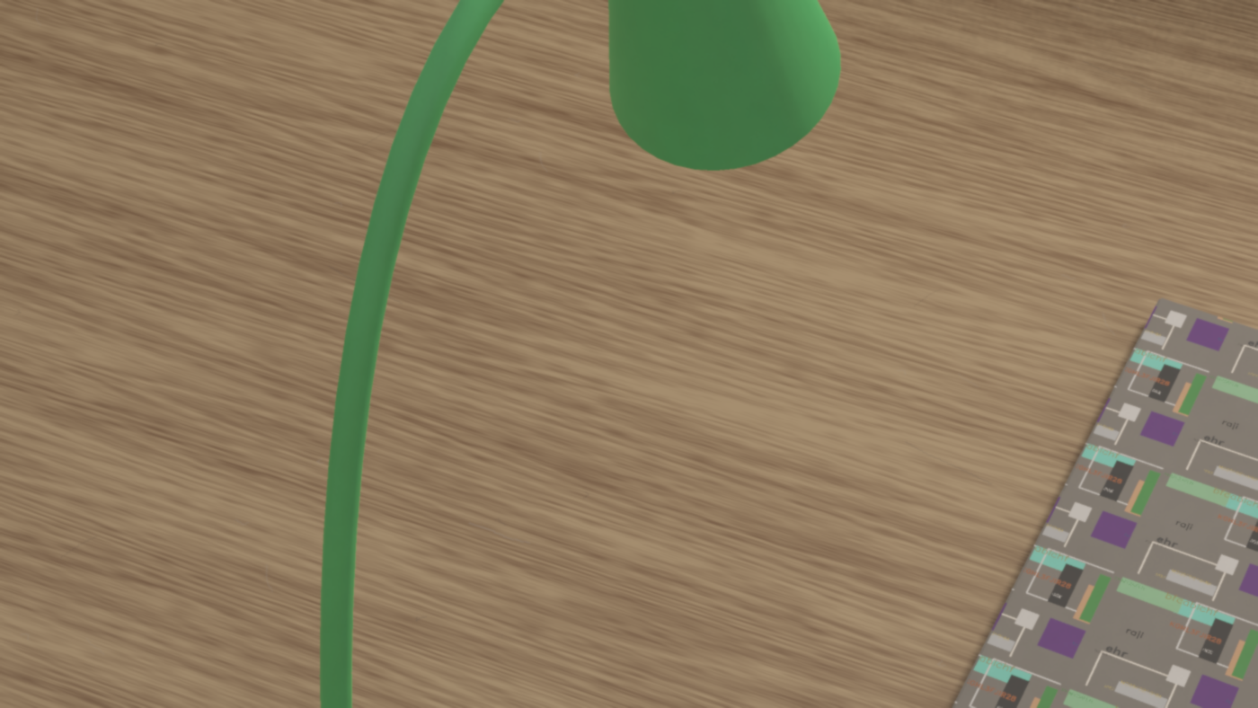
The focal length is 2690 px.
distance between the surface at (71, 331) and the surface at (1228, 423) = 0.491 m
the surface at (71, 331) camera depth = 1.157 m
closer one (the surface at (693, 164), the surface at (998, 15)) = the surface at (693, 164)
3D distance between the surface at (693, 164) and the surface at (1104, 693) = 0.311 m
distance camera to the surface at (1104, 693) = 1.011 m
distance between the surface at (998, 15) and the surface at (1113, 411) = 0.276 m
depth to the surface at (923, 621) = 1.050 m
